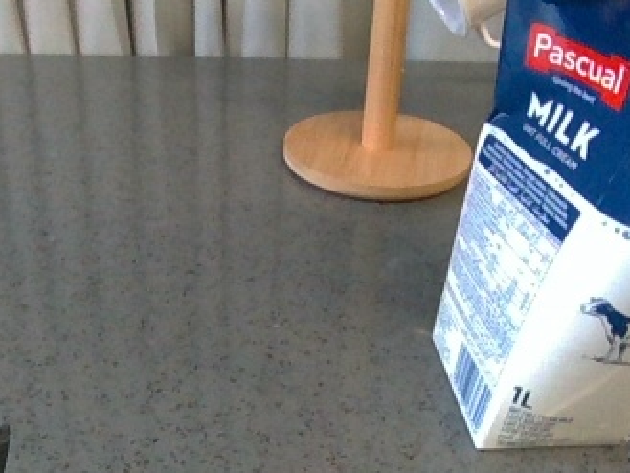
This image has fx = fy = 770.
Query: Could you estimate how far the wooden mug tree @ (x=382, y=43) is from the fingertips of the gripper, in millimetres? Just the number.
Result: 414
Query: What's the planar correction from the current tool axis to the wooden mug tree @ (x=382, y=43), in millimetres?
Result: 83 right; 72 down
